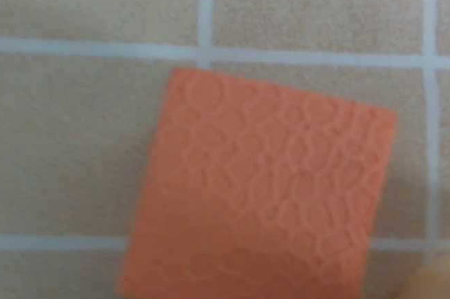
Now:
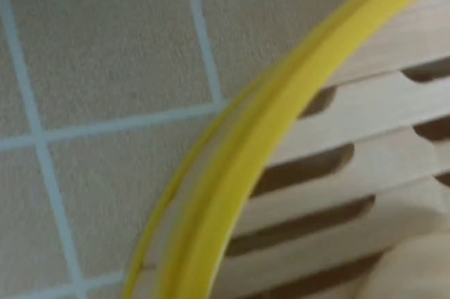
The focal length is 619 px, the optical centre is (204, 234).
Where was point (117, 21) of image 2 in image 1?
out of view
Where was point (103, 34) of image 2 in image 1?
out of view
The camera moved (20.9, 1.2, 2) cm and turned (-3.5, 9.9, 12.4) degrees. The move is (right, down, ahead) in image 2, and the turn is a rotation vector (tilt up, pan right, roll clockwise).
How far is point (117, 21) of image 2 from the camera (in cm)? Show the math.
Match in image 1: out of view, so can't triangulate
Depth by eye ≈ 16.5 cm
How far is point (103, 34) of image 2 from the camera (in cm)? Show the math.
Match in image 1: out of view, so can't triangulate
Depth by eye ≈ 16.4 cm
